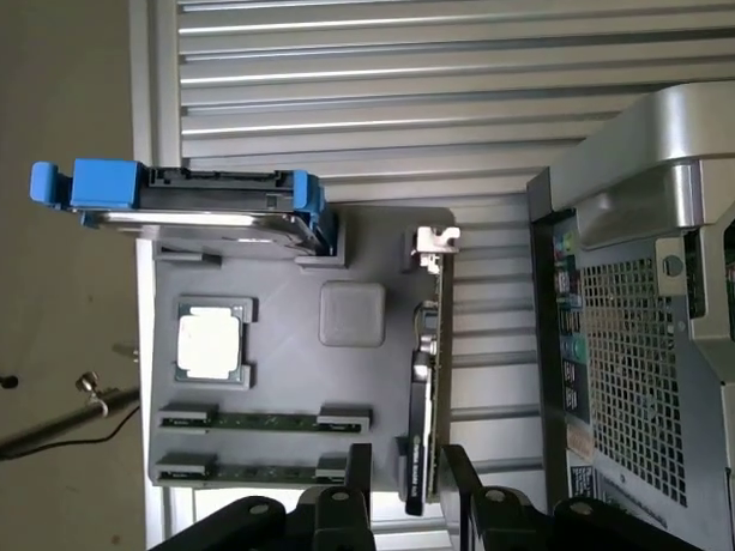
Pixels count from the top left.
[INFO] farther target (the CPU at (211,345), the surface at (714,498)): the CPU at (211,345)
